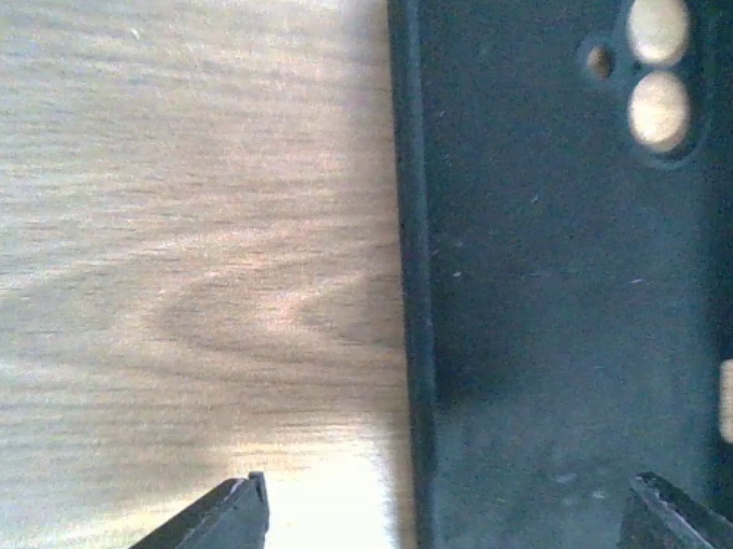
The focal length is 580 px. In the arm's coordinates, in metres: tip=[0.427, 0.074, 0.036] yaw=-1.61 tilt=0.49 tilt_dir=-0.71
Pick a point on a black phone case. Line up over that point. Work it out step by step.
Black phone case: at (576, 258)
Spot straight below the gripper: (411, 472)
Error right in the picture ≈ 0.036 m
Error up in the picture ≈ 0.042 m
Picture right, in the arm's axes = (cos(yaw), sin(yaw)) = (cos(-1.61), sin(-1.61)) = (-0.039, -0.999)
Picture up, in the arm's axes = (-sin(yaw), cos(yaw)) = (0.999, -0.039)
Move = error right × picture right + error up × picture up = 0.036 × (-0.039, -0.999) + 0.042 × (0.999, -0.039) = (0.041, -0.038) m
Target = tip + move = (0.427, 0.074) + (0.041, -0.038) = (0.468, 0.036) m
Length of the move = √(0.041² + (-0.038)²) = 0.056 m
Lined up already (within 0.02 m)? 0.056 ≥ 0.02, so no
